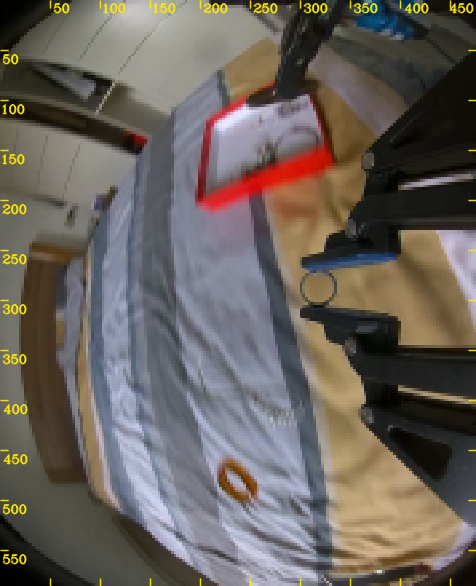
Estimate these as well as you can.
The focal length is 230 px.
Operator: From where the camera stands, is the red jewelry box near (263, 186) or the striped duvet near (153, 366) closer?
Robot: the red jewelry box
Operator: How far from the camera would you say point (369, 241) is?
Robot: 7.3 centimetres
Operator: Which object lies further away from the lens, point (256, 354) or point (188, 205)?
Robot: point (188, 205)
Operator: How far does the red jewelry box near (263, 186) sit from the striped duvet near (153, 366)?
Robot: 39.0 centimetres
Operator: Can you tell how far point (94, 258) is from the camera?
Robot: 99.9 centimetres
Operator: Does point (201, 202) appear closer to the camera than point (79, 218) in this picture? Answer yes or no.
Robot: yes
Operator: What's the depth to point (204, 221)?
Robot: 35.8 centimetres
